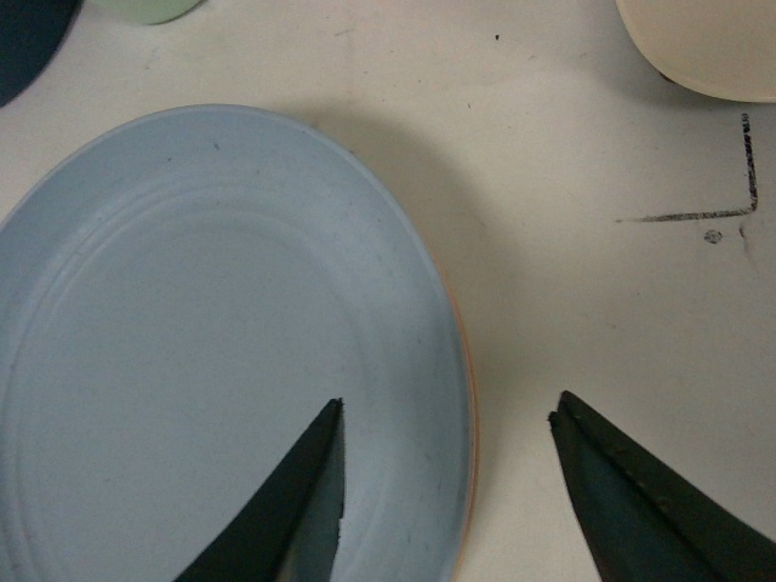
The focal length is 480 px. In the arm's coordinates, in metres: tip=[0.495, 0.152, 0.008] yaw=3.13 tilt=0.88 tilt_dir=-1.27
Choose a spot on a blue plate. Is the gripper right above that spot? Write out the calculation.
Blue plate: at (211, 275)
Where the gripper would land: (463, 416)
Error right in the image ≈ -0.110 m
Error up in the image ≈ 0.060 m
Image right, in the arm's axes = (cos(yaw), sin(yaw)) = (cos(3.13), sin(3.13)) = (-1.000, 0.012)
Image up, in the arm's axes = (-sin(yaw), cos(yaw)) = (-0.012, -1.000)
Move = error right · image right + error up · image up = -0.110 · (-1.000, 0.012) + 0.060 · (-0.012, -1.000) = (0.109, -0.061) m
Target = tip + move = (0.495, 0.152) + (0.109, -0.061) = (0.604, 0.091) m
Distance to move = √(0.109² + (-0.061)²) = 0.125 m
Lined up (within 0.02 m)? 0.125 ≥ 0.02, so no
